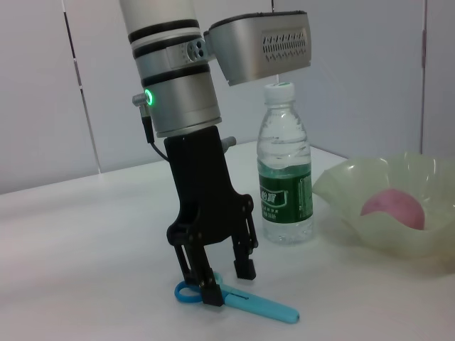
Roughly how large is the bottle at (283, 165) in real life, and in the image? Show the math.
True size ≈ 17.5 cm
Opposite edges: (279, 83), (288, 243)
Size in pixels = √((288 − 279)² + (243 − 83)²) = 160 px
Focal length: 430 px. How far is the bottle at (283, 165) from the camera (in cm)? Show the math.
Distance = focal length × true size / size in pixels = 430 × 17.5 / 160 = 47.0 cm
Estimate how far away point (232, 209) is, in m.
0.358
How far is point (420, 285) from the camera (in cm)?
38.8
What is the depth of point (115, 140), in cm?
83.9
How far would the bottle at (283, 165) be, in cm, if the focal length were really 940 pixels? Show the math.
Distance = focal length × true size / size in pixels = 940 × 17.5 / 160 = 102.8 cm
